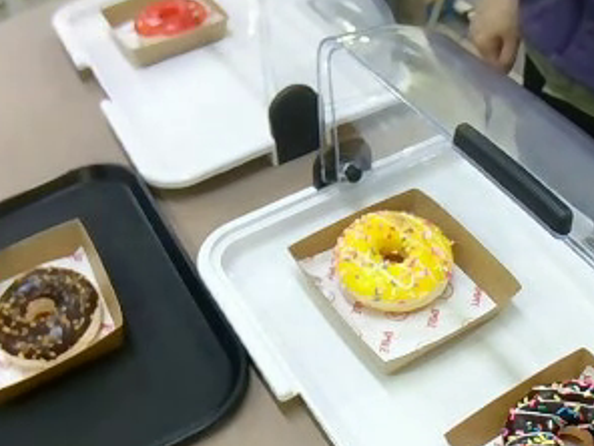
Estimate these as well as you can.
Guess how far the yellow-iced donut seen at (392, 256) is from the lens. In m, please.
0.583 m
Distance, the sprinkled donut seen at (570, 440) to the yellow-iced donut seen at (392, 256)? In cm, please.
21.2 cm
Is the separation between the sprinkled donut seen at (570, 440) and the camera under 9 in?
nope
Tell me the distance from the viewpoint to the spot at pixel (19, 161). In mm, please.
772 mm
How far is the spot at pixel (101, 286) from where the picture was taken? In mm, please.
615 mm
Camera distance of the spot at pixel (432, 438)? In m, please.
0.479 m
